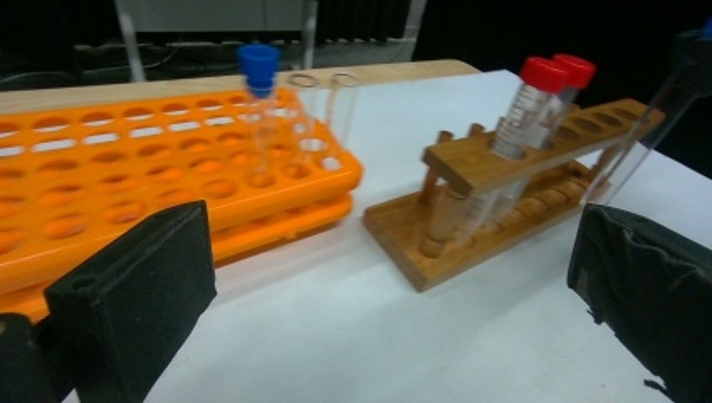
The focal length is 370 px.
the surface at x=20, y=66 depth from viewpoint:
151.3 centimeters
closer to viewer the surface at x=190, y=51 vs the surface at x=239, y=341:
the surface at x=239, y=341
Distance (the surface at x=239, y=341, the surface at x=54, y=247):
9.0 centimeters
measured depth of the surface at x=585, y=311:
23.5 centimeters
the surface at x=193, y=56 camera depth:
187.8 centimeters
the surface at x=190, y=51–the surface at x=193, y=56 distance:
6.3 centimeters
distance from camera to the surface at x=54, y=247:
15.1 centimeters
